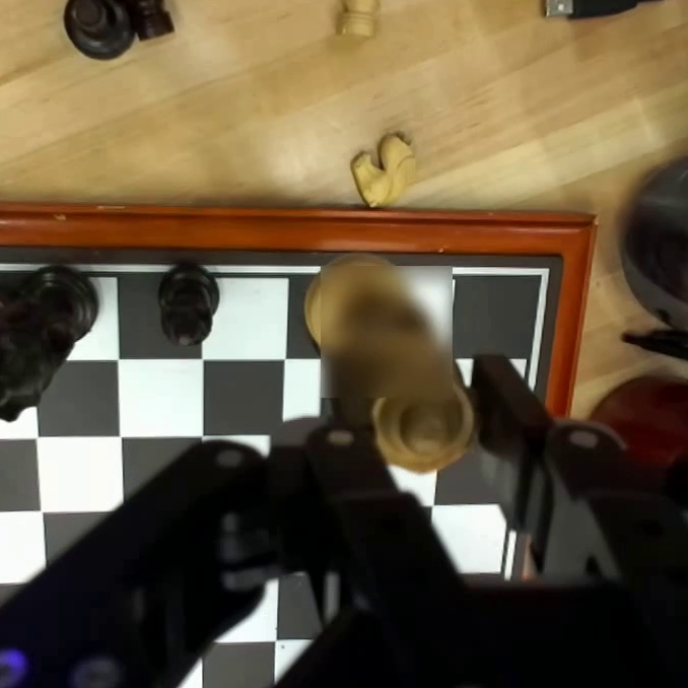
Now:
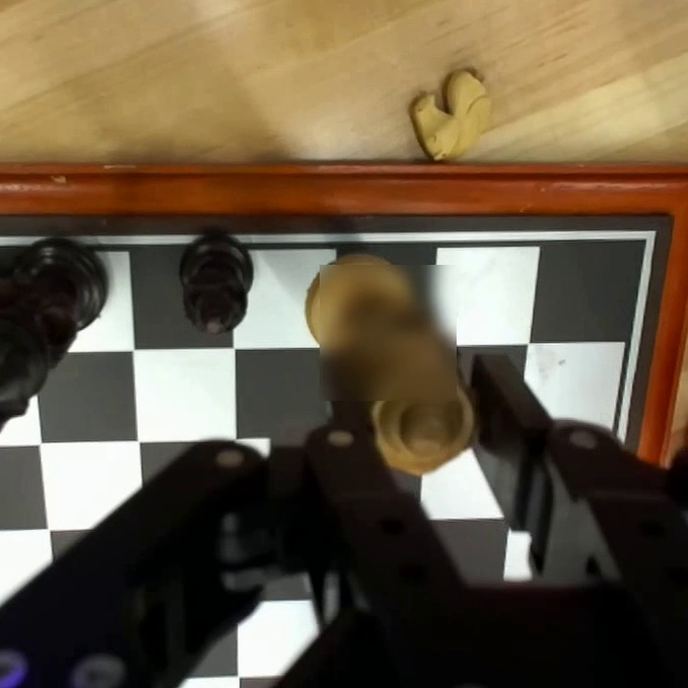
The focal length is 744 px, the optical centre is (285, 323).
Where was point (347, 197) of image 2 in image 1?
[297, 236]
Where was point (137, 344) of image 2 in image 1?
[121, 354]
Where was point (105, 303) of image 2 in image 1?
[95, 320]
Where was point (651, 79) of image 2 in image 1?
[548, 145]
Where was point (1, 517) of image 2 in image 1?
[2, 499]
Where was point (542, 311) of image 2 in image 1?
[459, 334]
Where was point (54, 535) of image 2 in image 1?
[47, 517]
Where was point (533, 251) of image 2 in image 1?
[450, 283]
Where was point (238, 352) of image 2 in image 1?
[206, 362]
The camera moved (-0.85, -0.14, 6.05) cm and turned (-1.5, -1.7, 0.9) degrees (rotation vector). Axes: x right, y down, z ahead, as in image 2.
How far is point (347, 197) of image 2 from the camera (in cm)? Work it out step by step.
In image 1: (297, 236)
Lens distortion: small
Corrected for the turn = (297, 236) rotated by (1.5, 1.7, -0.9) degrees = (318, 216)
Shift in x = 318 - 347 = -29 px
Pixels from centre = 318 - 285 = 33 px
Depth = (focal length · move right - pixels from centre · move ahead) / shift = (744 · (-0.85) - 33 · 6.05) / (-29) = (-632.4 - 199.65) / (-29) = -832.05 / (-29) = 28.7 cm
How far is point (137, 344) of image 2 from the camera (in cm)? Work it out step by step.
In image 1: (121, 354)
Lens distortion: small
Corrected for the turn = (121, 354) rotated by (1.5, 1.7, -0.9) degrees = (144, 337)
Shift in x = 144 - 137 = 7 px, too small to triangulate
Depth by eye ≈ 29.0 cm
